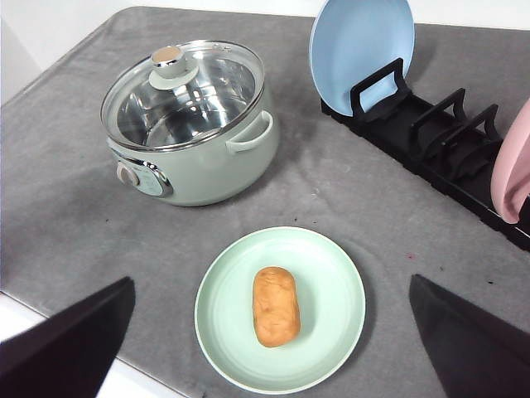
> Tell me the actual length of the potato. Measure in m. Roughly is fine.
About 0.09m.
